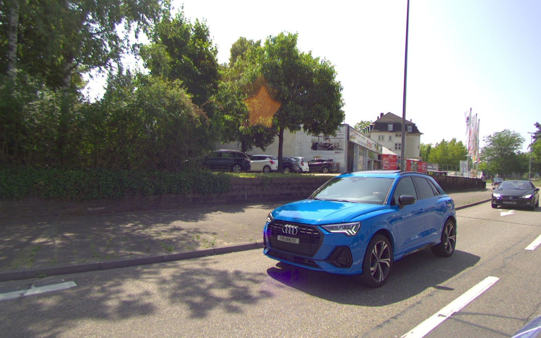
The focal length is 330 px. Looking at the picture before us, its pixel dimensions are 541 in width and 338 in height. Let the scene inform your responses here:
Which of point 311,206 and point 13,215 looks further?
point 13,215

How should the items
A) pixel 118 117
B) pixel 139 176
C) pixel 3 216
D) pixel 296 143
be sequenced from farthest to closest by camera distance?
1. pixel 296 143
2. pixel 139 176
3. pixel 118 117
4. pixel 3 216

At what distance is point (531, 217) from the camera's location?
12.8 meters

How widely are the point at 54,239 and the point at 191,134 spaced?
7071 mm

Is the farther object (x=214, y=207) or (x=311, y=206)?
(x=214, y=207)

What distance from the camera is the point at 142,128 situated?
35.7 ft

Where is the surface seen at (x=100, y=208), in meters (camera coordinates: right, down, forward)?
(-5.36, 1.19, 10.16)

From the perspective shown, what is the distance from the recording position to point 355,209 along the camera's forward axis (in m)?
4.67

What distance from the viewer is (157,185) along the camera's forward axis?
11.3 metres

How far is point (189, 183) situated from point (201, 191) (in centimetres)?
57

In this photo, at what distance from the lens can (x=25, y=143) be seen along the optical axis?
9068 millimetres

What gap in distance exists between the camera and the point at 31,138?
9.04 metres

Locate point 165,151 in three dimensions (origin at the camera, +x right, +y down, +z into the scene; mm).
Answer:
(-3826, -614, 11865)

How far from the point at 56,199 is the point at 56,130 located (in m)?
2.00

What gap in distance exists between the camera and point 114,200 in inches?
412

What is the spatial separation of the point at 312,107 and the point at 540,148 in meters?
50.1

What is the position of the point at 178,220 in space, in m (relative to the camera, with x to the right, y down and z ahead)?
(-2.57, 1.40, 9.10)

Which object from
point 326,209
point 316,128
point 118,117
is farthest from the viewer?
point 316,128

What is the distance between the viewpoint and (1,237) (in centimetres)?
661

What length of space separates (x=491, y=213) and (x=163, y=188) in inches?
510

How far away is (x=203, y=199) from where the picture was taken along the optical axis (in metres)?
12.7

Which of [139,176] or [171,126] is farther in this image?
[171,126]

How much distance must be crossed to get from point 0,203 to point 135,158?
390 cm
